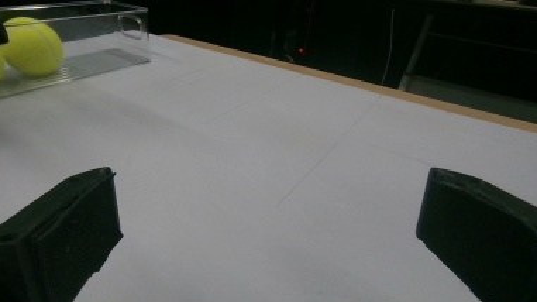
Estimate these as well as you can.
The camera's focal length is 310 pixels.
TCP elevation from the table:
7.3cm
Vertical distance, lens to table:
14.4cm
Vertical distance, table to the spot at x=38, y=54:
3.9cm
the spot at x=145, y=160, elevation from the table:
0.0cm
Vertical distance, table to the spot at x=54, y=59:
3.1cm
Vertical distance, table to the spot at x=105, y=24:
6.0cm
